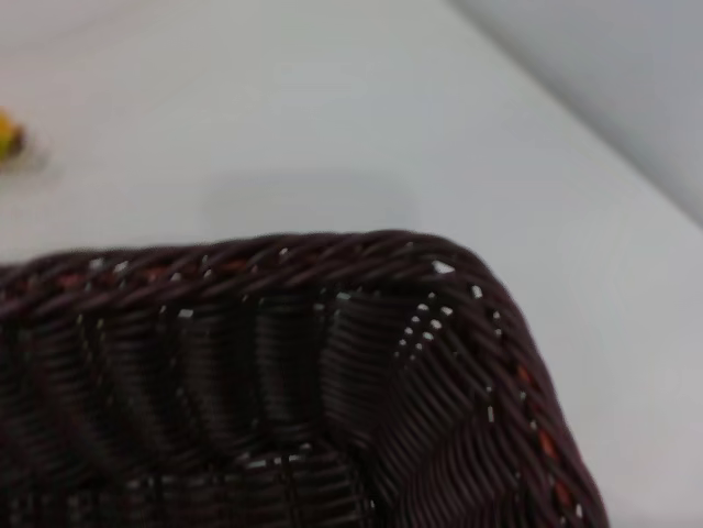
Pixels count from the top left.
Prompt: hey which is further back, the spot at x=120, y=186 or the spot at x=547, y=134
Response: the spot at x=547, y=134

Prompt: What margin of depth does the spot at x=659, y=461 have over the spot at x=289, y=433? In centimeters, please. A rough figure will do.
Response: 4 cm

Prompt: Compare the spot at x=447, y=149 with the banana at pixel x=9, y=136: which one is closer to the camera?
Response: the banana at pixel x=9, y=136

